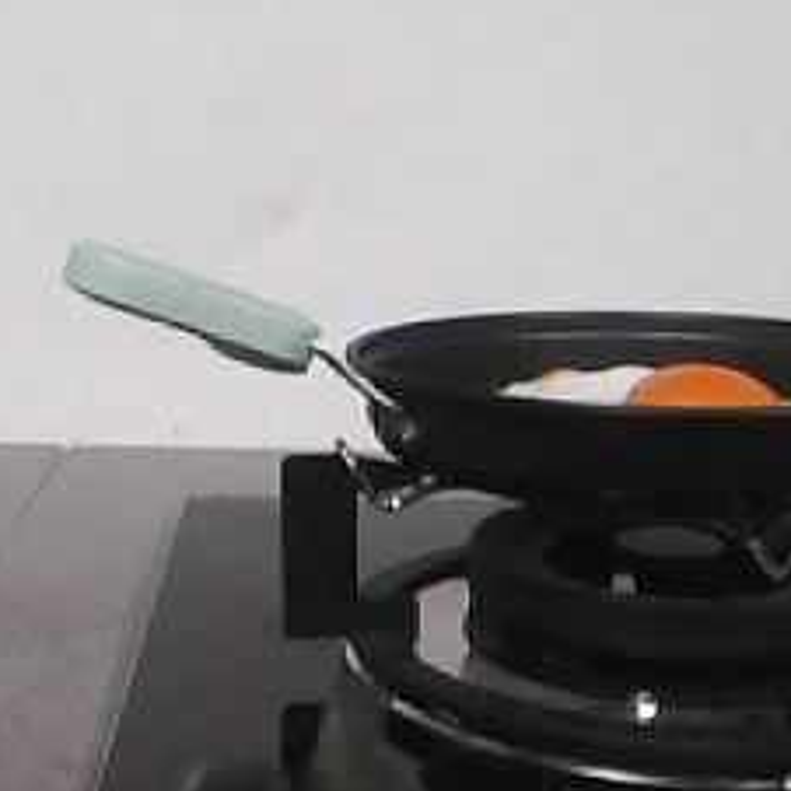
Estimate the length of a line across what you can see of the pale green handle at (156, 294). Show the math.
Real size ≈ 6.2 cm
Edge pixels: (69, 263), (313, 352)
Size in the image = √((313 − 69)² + (352 − 263)²) = 260 px
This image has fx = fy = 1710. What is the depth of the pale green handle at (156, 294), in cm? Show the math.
Distance from the camera = focal length × real size / size in the image = 1710 × 6.2 / 260 = 40.8 cm
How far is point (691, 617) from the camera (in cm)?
41.8
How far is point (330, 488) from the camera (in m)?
0.445
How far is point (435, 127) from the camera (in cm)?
70.5
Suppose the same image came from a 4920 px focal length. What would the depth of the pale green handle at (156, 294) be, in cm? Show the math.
Distance from the camera = focal length × real size / size in the image = 4920 × 6.2 / 260 = 117.3 cm
